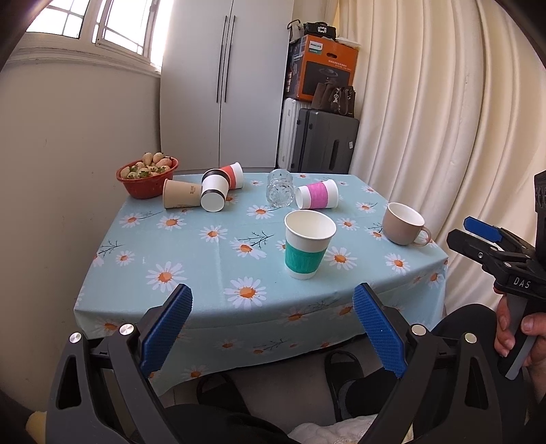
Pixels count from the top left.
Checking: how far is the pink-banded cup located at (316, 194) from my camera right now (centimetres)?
48.8 cm.
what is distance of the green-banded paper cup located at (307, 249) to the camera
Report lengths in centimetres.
28.7 cm.
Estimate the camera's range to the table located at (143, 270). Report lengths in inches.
11.8 in.
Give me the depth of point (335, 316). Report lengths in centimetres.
35.4 cm.
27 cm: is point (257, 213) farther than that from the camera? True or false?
True.
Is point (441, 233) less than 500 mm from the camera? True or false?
False.
